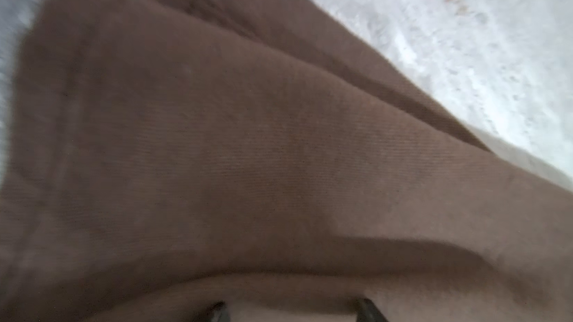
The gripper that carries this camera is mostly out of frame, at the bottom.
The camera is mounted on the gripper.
fingertip offset to the brown fabric at (234, 163) = left: 0.9 inches / up: 2.0 inches / forward: 1.0 inches
